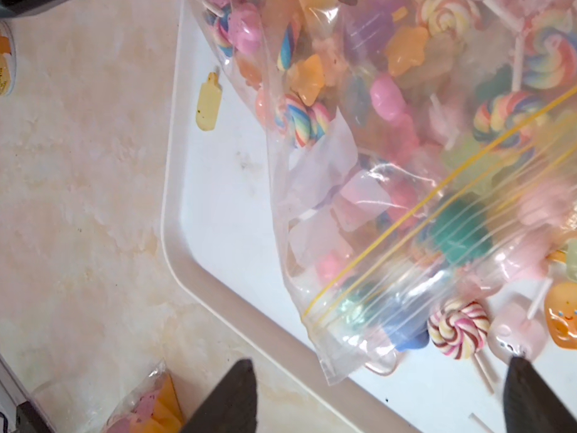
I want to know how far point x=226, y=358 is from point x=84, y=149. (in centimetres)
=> 21.7 cm.
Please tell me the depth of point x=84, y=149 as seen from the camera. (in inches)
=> 16.1 in.
